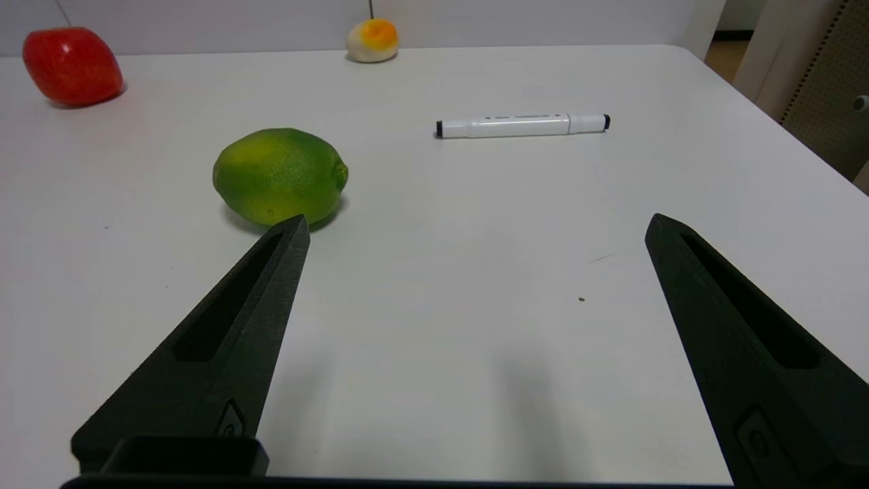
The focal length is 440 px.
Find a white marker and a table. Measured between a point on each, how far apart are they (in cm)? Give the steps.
White marker: at (521, 125), depth ≈ 38.7 cm
Table: at (434, 286), depth ≈ 26.0 cm
Difference in the image plane ≈ 15.0 cm
Depth difference = 38.7 - 26.0 = 12.7 cm
Total distance = sqrt(difference in the image plane^2 + depth difference^2) = sqrt(15.0^2 + 12.7^2) = 19.7 cm
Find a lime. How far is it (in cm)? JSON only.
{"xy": [280, 176], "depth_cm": 26.8}
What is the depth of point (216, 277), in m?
0.265
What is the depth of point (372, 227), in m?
0.302
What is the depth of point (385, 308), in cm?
24.8
